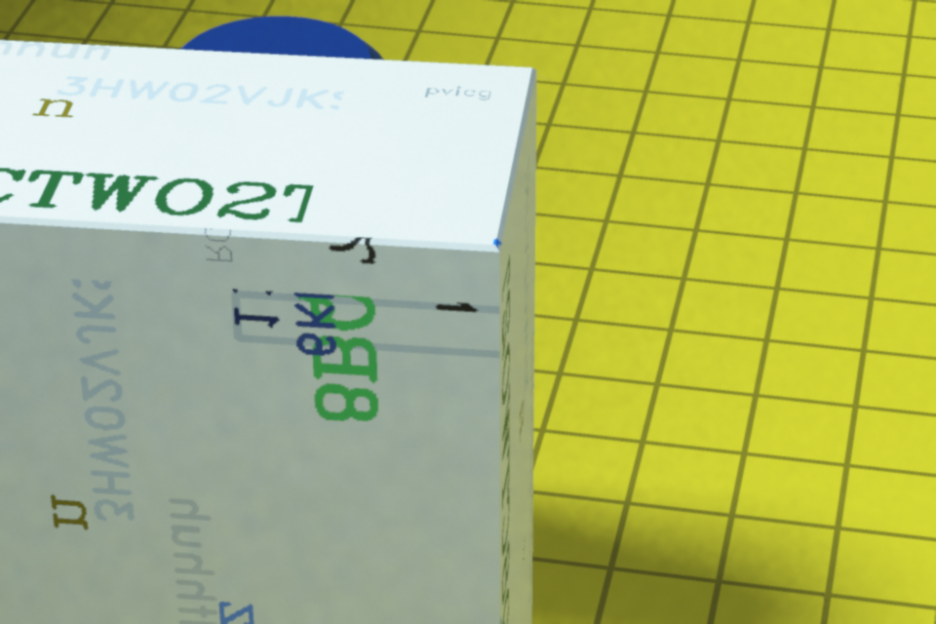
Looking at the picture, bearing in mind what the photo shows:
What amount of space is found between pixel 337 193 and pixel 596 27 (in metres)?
0.496

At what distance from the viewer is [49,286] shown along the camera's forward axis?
0.443 meters

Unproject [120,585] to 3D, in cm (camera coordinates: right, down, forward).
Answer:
(-6.1, 4.8, 47.7)

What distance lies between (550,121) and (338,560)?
16.68 inches

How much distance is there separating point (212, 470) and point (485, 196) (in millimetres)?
67

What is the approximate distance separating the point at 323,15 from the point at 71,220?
50.9 centimetres

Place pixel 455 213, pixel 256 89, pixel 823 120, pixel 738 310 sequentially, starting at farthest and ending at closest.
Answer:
pixel 823 120 > pixel 738 310 > pixel 256 89 > pixel 455 213

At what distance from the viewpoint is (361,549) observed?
466mm

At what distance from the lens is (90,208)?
439mm

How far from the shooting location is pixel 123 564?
1.555ft

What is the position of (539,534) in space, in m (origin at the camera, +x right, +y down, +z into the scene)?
(0.018, 0.057, 0.699)

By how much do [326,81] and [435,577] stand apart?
3.45 inches

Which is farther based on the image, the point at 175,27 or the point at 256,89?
the point at 175,27

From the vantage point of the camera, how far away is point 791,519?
703 mm

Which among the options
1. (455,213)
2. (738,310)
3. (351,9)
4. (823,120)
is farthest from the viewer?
(351,9)

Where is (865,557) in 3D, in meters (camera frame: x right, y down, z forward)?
(0.100, 0.062, 0.690)

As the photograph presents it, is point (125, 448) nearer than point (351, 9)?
Yes

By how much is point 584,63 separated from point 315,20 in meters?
0.272

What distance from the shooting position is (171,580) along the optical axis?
47.5 cm

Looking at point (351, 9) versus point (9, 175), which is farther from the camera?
point (351, 9)

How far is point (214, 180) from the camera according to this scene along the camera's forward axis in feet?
1.464

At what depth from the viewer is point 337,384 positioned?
447 mm

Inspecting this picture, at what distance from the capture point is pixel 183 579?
0.474 metres
